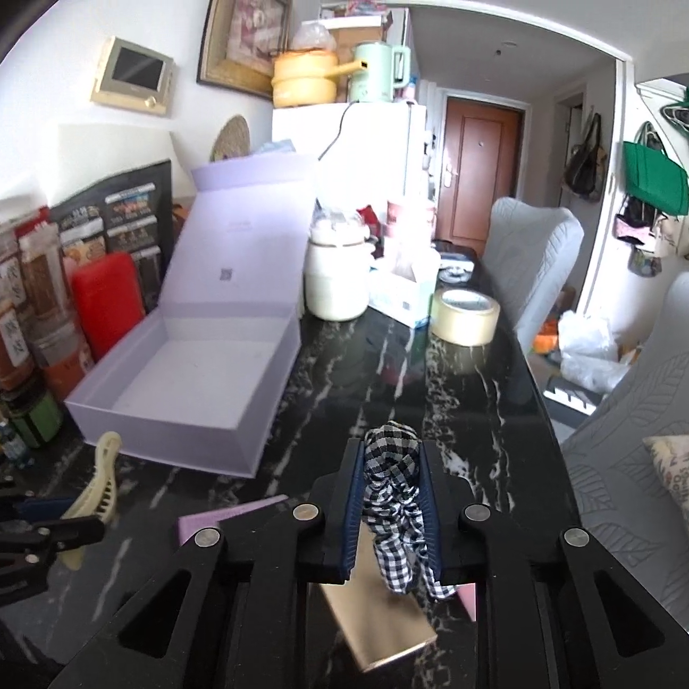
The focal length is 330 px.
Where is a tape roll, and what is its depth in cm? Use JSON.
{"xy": [464, 318], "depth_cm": 44.3}
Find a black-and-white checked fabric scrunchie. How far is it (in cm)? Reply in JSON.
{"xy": [391, 447], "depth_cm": 11.2}
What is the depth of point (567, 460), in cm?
44.2
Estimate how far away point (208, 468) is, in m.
0.246
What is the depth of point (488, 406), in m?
0.353
